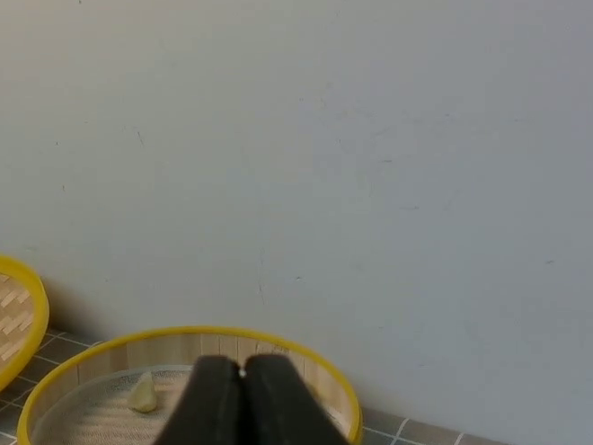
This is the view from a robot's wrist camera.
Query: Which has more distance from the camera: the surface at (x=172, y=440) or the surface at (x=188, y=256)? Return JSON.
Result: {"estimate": "surface at (x=188, y=256)"}
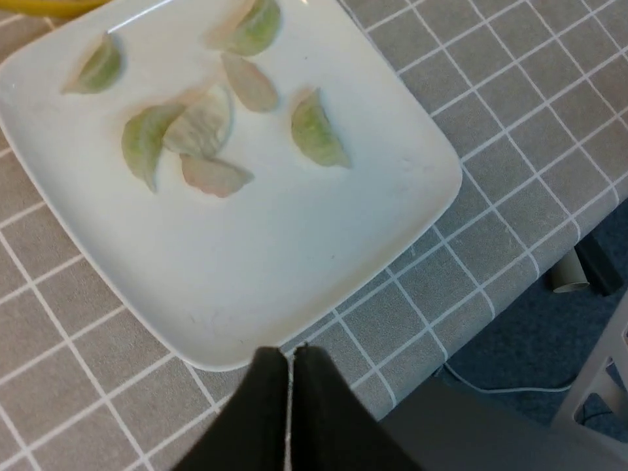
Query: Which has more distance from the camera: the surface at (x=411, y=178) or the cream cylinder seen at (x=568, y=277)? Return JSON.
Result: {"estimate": "cream cylinder seen at (x=568, y=277)"}
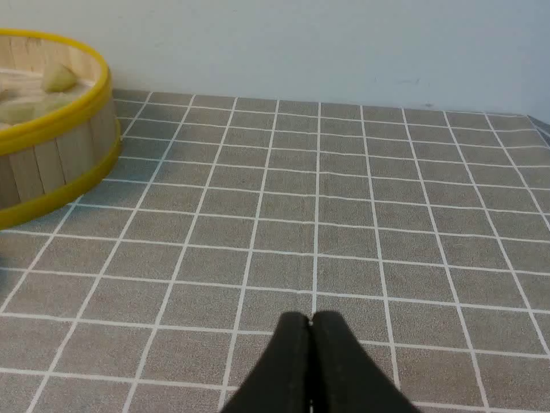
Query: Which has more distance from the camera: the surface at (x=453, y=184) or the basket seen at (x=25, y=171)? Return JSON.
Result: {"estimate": "surface at (x=453, y=184)"}
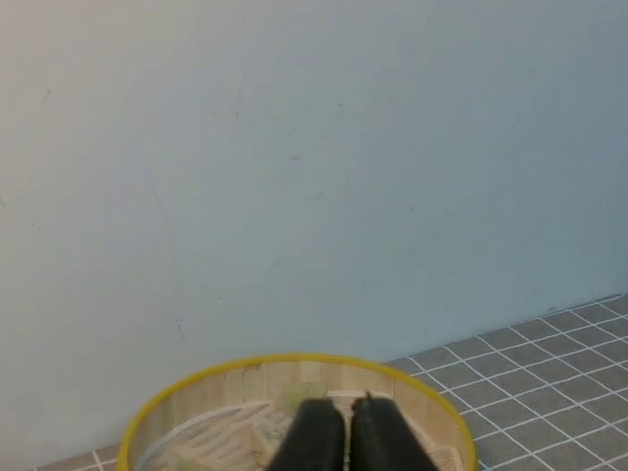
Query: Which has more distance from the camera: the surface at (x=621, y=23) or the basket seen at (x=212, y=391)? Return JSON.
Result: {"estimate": "surface at (x=621, y=23)"}
